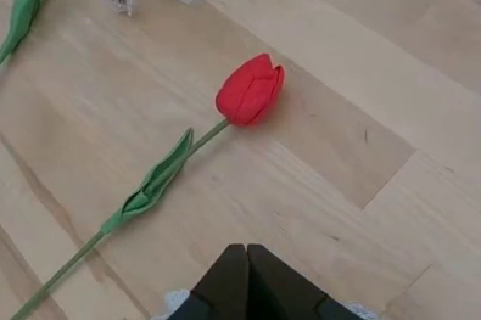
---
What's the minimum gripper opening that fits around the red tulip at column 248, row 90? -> 1.8 inches.
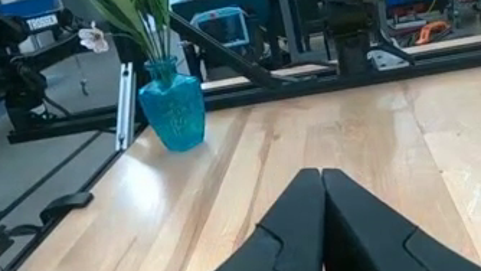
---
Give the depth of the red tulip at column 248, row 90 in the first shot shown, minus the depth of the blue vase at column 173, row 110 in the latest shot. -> -13.5 inches.
